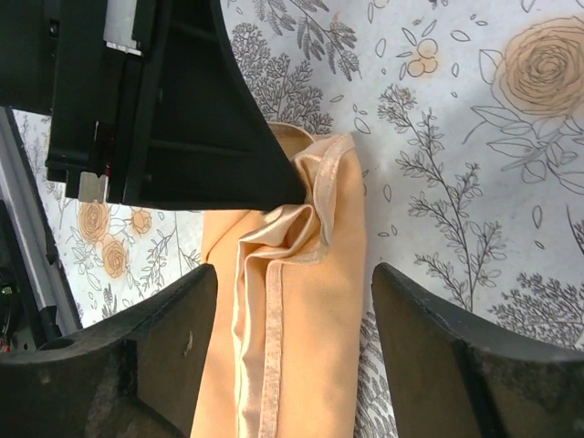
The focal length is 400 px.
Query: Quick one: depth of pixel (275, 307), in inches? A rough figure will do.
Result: Somewhere near 8 in.
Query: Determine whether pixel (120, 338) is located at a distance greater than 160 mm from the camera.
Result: Nope
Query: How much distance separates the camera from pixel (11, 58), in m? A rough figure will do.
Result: 0.11 m.
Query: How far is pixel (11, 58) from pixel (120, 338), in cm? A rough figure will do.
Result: Estimated: 9 cm.
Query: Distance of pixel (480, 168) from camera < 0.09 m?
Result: Nope
